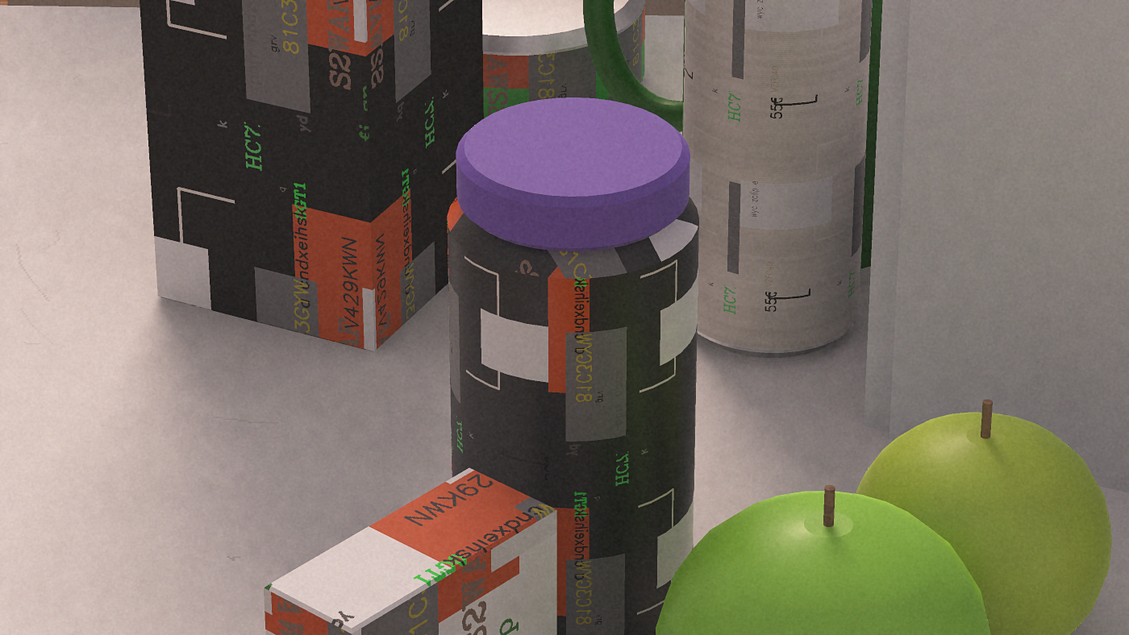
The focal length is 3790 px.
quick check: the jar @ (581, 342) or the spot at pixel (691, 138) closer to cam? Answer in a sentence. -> It's the jar @ (581, 342).
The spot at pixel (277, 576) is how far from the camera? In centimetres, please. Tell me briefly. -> About 101 cm.
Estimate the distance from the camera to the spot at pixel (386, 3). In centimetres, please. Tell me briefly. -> 107 cm.
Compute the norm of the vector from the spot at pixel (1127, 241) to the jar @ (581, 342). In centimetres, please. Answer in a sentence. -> They're about 17 cm apart.
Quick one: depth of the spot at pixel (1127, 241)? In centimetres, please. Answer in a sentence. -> I'd estimate 101 cm.
